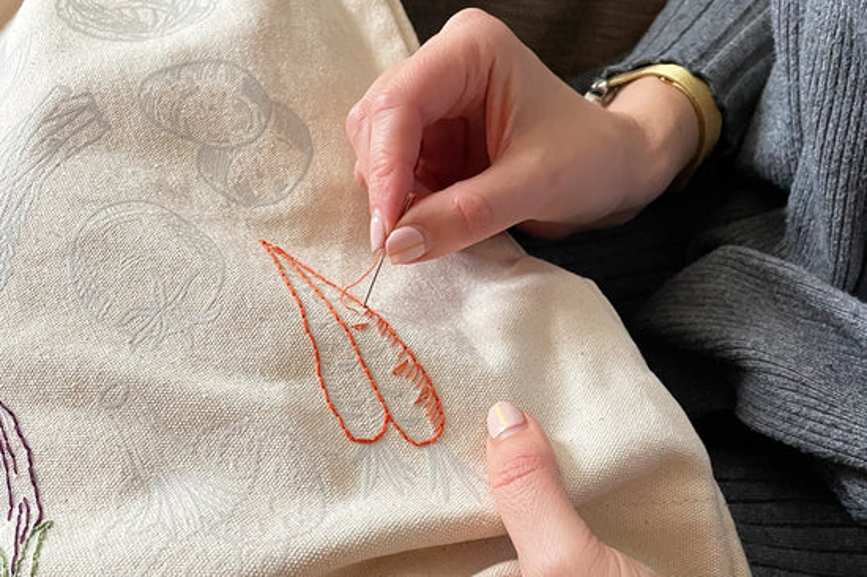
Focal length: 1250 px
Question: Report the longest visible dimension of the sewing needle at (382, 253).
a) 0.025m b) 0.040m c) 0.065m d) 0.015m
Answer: b

